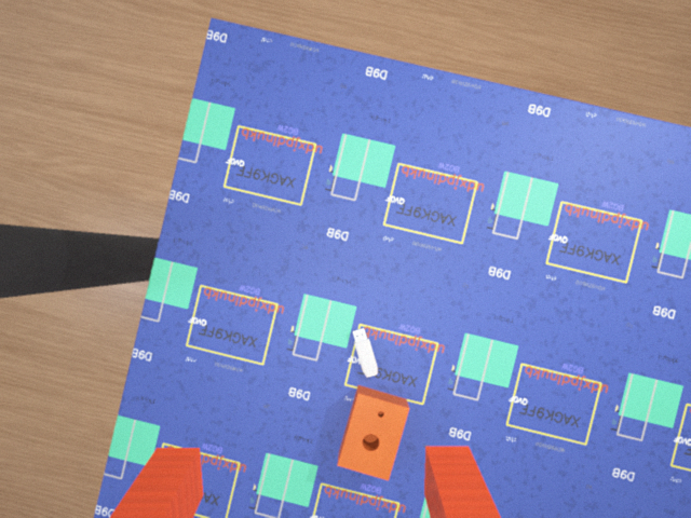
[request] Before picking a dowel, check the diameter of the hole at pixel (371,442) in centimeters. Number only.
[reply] 1.7
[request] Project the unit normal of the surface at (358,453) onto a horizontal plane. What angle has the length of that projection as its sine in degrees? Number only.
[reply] 1
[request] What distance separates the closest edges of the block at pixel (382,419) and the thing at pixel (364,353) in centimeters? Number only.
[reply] 1.2
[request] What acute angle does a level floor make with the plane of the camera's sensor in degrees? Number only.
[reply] 2
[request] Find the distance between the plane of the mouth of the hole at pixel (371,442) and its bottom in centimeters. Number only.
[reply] 2.0
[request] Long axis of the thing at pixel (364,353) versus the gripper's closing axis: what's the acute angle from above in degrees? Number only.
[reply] 74
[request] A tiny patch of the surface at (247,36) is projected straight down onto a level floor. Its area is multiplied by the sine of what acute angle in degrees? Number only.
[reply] 90
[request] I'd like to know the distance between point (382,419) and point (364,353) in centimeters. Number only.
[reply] 6.5
